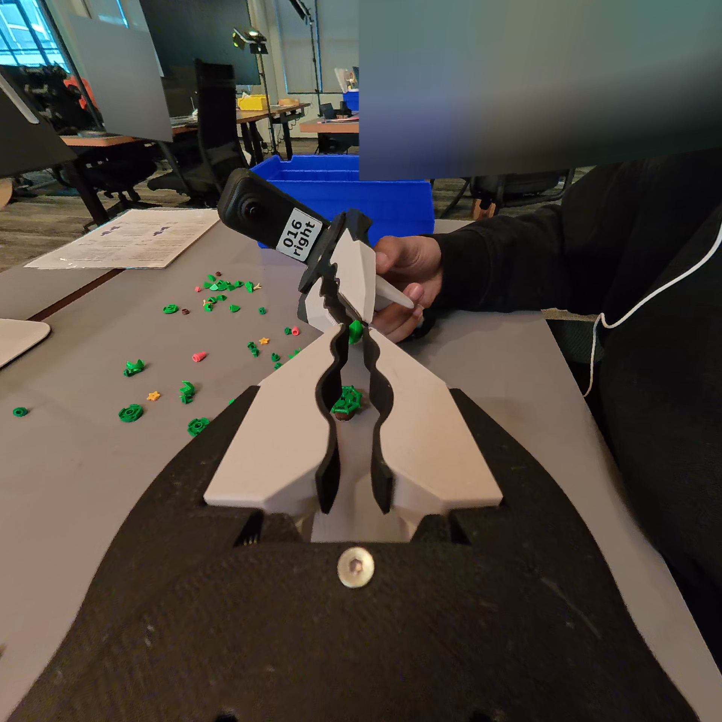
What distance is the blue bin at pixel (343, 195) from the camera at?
0.431 m.

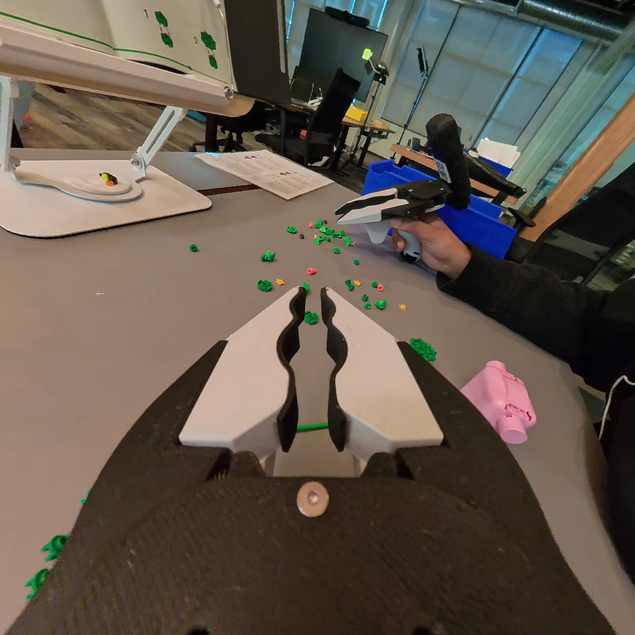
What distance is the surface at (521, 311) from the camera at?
0.380 m.

